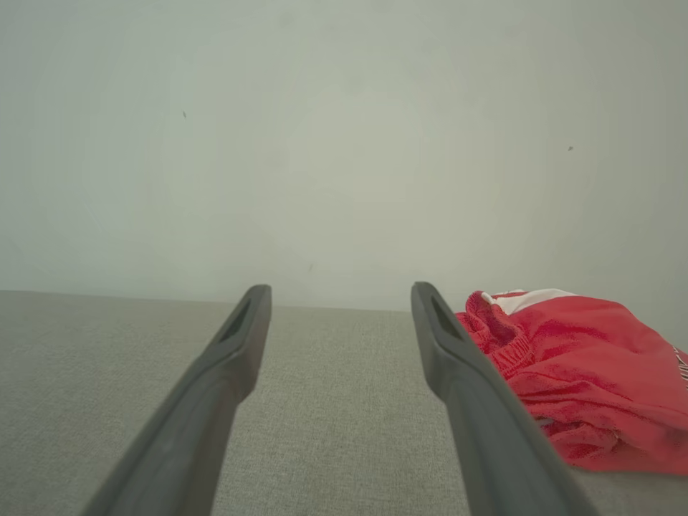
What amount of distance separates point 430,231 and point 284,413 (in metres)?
0.394

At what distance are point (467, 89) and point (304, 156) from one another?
259mm

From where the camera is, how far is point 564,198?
53.4 centimetres

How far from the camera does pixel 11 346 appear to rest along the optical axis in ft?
1.177

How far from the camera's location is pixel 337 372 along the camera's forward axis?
325mm

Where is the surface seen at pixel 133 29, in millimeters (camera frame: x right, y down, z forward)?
(-317, -345, 549)

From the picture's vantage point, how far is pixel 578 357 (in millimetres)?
240

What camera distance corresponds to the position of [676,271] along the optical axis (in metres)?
0.537

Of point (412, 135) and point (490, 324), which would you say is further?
point (412, 135)

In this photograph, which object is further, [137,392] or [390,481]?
[137,392]

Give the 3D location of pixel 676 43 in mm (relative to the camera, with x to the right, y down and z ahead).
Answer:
(449, -292, 457)

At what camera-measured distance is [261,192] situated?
0.593m

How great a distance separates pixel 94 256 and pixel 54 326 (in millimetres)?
304

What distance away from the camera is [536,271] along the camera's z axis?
1.870 feet

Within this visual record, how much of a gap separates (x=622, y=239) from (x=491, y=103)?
301 millimetres

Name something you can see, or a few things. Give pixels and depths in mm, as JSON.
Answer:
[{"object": "garment", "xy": [603, 380], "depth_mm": 220}]

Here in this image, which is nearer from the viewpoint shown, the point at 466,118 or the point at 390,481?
the point at 390,481

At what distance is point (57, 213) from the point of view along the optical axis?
651 mm
